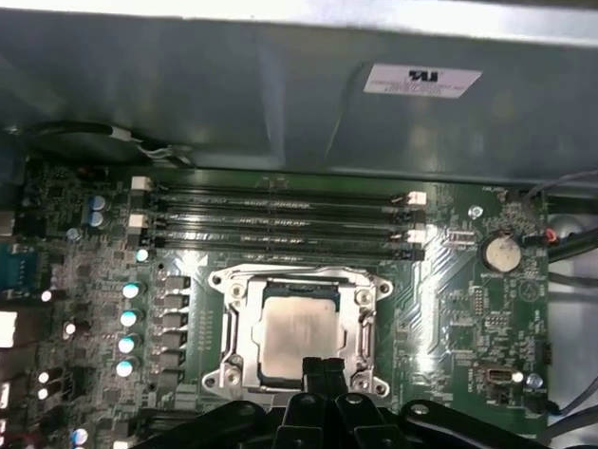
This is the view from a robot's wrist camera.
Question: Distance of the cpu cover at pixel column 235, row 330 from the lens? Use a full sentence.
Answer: The picture puts the cpu cover at pixel column 235, row 330 at a depth of 0.202 meters.

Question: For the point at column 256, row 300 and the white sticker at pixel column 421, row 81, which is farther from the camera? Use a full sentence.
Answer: Checking the point at column 256, row 300 against the white sticker at pixel column 421, row 81, the farther from the camera turns out to be the point at column 256, row 300.

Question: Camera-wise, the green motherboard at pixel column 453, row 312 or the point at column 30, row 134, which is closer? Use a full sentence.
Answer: The nearer to the camera, of the green motherboard at pixel column 453, row 312 and the point at column 30, row 134, is the point at column 30, row 134.

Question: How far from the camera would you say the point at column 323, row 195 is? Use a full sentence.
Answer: In camera coordinates, the point at column 323, row 195 has a depth of 0.215 meters.

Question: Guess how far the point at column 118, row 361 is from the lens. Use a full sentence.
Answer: From where the picture was taken, the point at column 118, row 361 is about 0.204 meters away.

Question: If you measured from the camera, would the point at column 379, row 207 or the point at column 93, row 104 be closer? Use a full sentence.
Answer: Between the point at column 93, row 104 and the point at column 379, row 207, the nearer to the camera turns out to be the point at column 93, row 104.

